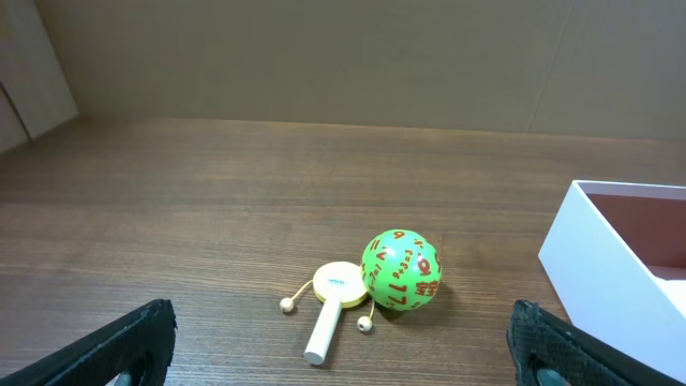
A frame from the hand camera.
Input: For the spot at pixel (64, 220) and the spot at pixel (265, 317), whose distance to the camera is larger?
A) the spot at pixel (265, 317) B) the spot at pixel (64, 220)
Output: B
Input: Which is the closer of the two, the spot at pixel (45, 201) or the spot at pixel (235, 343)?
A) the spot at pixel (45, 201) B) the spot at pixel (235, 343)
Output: B
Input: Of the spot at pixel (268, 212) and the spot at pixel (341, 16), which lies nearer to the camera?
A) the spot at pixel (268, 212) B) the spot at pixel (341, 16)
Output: A
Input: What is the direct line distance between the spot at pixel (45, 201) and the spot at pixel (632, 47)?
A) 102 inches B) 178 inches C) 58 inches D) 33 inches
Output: D
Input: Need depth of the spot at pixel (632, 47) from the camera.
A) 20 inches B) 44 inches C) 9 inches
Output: A
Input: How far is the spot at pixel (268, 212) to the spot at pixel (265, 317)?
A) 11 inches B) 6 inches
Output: B
